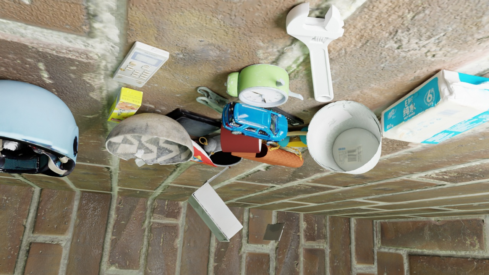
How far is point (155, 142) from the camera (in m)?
0.69
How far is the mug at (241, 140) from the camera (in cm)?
78.9
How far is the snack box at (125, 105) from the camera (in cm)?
71.2
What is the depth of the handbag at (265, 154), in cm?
89.7
